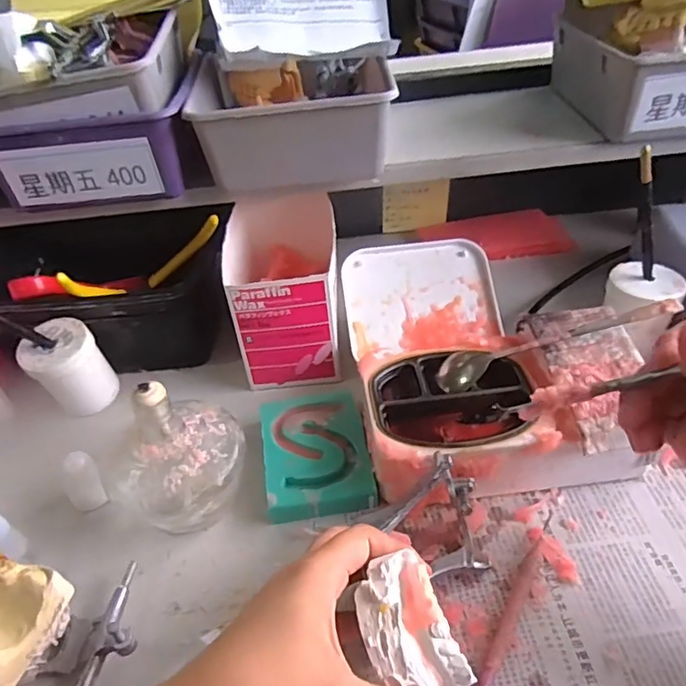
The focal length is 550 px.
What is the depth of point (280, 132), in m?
0.421
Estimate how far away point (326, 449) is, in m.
0.394
